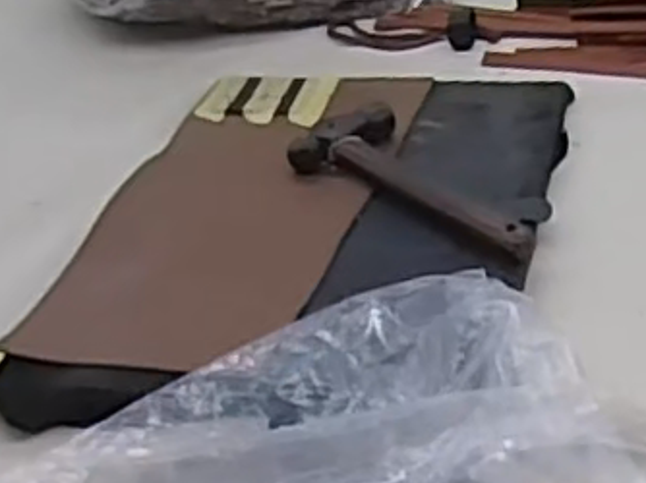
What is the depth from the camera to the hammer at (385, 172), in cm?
70.6
